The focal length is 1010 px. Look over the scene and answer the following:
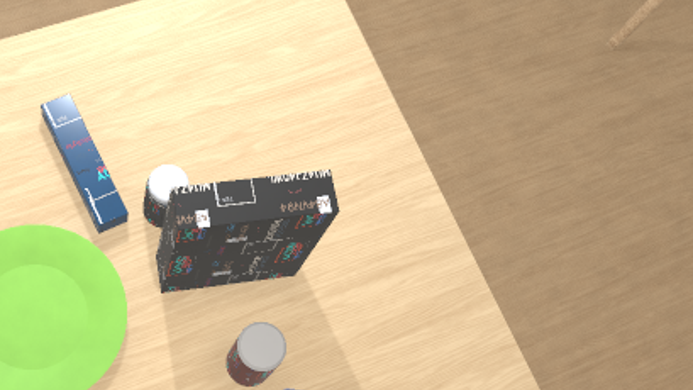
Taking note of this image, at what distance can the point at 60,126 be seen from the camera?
1.456m

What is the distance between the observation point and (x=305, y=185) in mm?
1244

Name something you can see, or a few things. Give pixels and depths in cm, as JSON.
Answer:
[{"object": "plate", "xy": [31, 316], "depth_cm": 138.3}]

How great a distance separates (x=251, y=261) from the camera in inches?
54.38

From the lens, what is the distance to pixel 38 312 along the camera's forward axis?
138.7cm

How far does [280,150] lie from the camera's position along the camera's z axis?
5.147 ft

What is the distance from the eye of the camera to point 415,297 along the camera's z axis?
1.537 metres

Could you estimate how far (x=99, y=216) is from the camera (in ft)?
4.667
